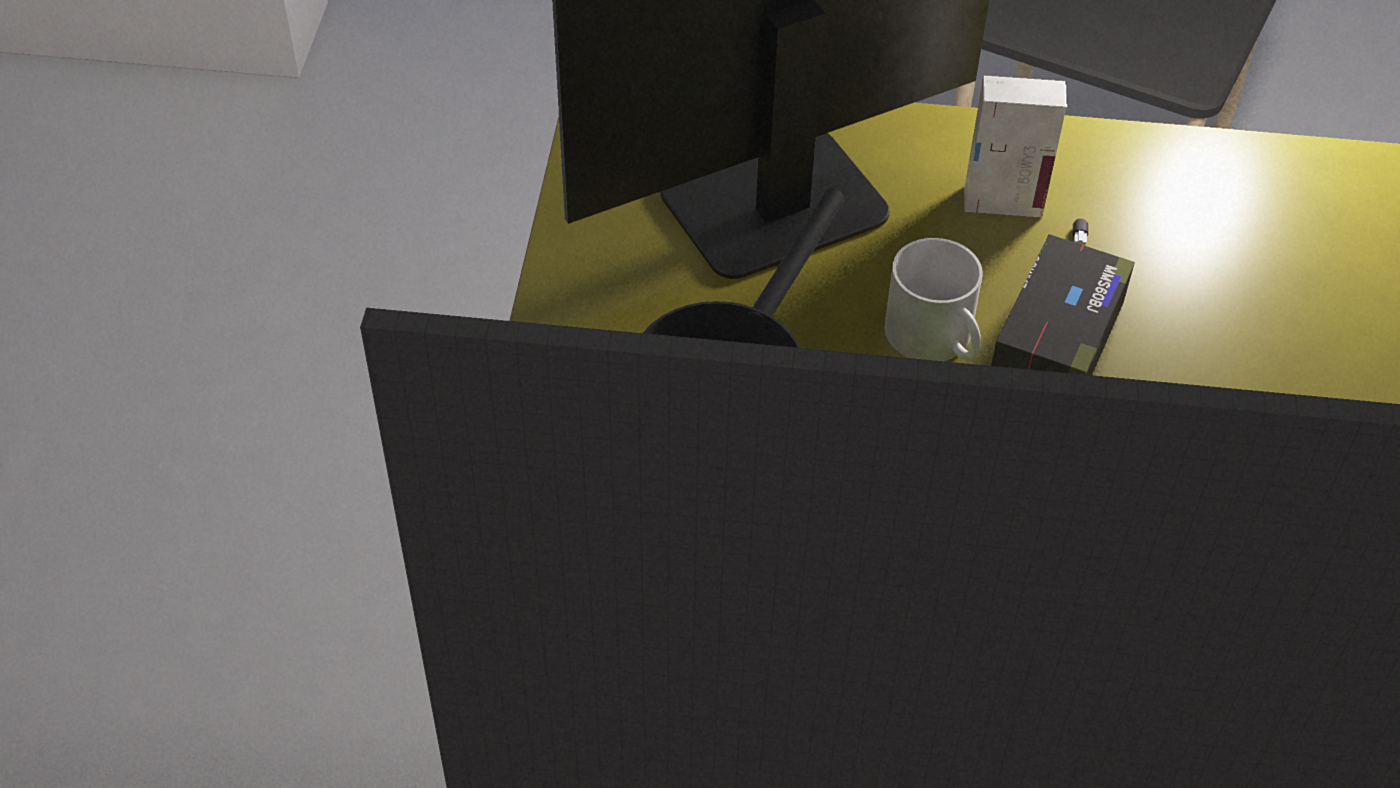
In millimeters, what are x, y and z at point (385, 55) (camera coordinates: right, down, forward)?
(-617, -664, 3639)

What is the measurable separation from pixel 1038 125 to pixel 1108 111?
167.0 centimetres

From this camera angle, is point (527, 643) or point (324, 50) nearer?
point (527, 643)

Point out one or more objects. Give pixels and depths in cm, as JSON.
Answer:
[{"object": "plug", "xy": [1080, 231], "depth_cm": 204.2}, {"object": "mug", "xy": [928, 318], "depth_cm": 188.2}]

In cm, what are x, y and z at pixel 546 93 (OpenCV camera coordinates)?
(-29.6, -57.9, 357.4)

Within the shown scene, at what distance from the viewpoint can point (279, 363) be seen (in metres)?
3.12

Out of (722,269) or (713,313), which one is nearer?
(713,313)

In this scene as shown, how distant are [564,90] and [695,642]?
551 mm

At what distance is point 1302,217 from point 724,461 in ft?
3.11

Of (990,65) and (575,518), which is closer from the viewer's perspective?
(575,518)

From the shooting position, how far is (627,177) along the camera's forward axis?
192.7 cm

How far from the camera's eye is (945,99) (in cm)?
358.0

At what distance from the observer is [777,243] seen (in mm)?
2026

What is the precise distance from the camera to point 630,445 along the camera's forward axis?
1.44m

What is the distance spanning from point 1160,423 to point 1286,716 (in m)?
0.42

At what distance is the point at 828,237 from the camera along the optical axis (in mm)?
2034

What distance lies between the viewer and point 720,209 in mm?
2059

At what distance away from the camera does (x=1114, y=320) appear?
6.402 feet
